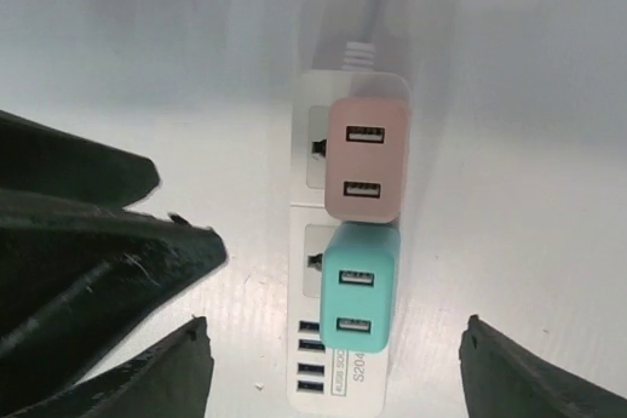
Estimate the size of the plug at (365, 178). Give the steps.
Real span ≈ 4.0 cm
Edges: (364, 222), (368, 98)
Span in pixels = √((368 - 364)² + (222 - 98)²) = 124 px
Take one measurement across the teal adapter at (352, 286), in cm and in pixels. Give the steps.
Real span ≈ 2.6 cm
Edges: (322, 283), (394, 291)
Span in pixels = √((394 - 322)² + (291 - 283)²) = 72 px
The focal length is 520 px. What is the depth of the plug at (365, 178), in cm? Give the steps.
Depth = focal length × real span / span in pixels = 520 × 4.0 / 124 = 16.8 cm
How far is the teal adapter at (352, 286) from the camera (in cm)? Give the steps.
Depth = focal length × real span / span in pixels = 520 × 2.6 / 72 = 18.8 cm
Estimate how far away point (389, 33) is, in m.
0.228
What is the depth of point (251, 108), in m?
0.246
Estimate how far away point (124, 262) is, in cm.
14.4
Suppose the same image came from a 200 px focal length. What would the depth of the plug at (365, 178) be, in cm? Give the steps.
Depth = focal length × real span / span in pixels = 200 × 4.0 / 124 = 6.5 cm
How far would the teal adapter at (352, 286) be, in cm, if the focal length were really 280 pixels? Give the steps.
Depth = focal length × real span / span in pixels = 280 × 2.6 / 72 = 10.1 cm
